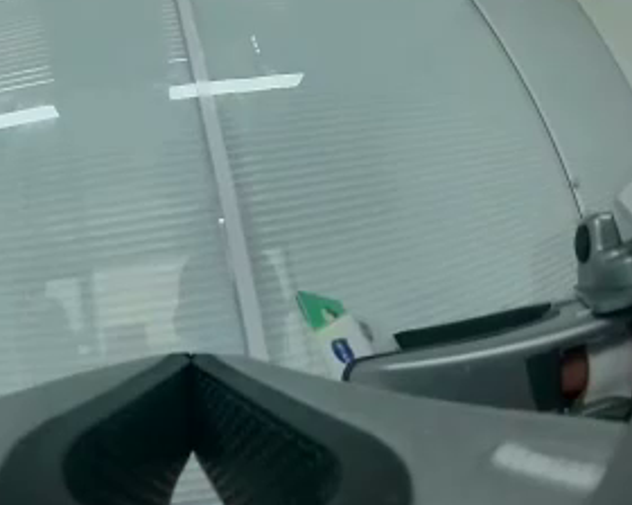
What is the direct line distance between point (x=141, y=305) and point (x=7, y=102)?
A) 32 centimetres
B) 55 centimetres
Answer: B
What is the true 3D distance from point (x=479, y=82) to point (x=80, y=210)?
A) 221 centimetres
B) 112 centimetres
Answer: B
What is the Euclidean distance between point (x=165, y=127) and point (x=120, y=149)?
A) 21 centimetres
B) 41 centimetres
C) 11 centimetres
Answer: C
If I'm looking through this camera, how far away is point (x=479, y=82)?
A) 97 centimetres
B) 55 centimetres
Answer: A
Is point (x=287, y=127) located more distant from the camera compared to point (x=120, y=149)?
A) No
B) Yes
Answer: B
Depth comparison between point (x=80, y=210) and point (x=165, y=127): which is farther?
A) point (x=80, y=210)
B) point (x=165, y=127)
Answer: B
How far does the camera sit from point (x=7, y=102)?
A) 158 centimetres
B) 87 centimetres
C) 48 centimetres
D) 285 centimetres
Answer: C
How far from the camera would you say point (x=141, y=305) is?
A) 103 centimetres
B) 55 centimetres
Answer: B
